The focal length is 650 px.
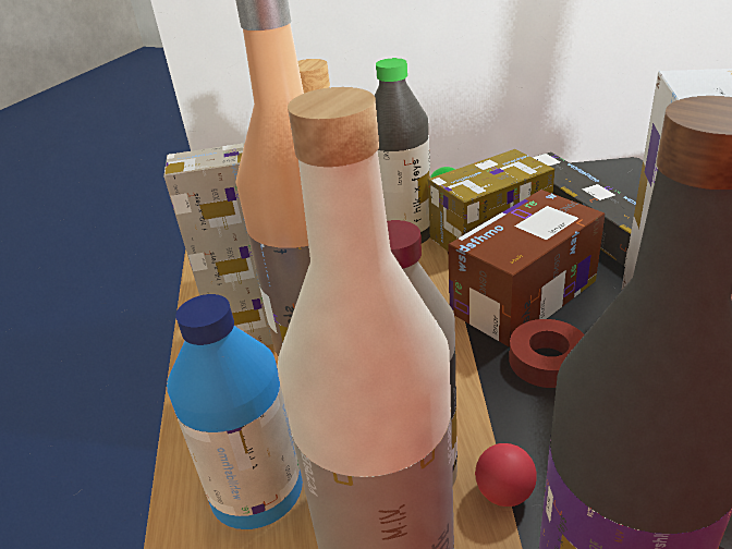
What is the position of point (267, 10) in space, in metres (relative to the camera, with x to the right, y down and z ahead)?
(-0.056, -0.150, 0.370)

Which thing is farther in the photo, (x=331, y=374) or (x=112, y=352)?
(x=112, y=352)

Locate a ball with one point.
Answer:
(505,474)

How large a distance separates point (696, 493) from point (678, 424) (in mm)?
31

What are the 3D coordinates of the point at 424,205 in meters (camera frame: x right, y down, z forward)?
(0.061, -0.073, 0.679)

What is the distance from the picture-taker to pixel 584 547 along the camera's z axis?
26.8 centimetres

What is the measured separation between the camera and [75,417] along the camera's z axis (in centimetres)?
153.0

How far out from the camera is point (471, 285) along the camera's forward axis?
55.6 centimetres

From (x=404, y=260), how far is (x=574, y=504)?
144mm

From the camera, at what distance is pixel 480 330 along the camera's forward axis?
0.573 metres

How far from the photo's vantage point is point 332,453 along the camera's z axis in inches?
10.75

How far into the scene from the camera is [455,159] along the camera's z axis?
102.6cm

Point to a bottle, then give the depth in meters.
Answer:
(233, 416), 0.375 meters

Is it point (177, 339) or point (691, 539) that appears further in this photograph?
point (177, 339)

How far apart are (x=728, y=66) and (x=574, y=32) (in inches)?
10.92

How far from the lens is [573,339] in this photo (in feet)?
1.726

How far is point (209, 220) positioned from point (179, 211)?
0.023 m

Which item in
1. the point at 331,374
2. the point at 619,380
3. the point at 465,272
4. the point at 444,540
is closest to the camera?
the point at 619,380

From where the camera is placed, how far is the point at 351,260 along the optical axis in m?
0.240
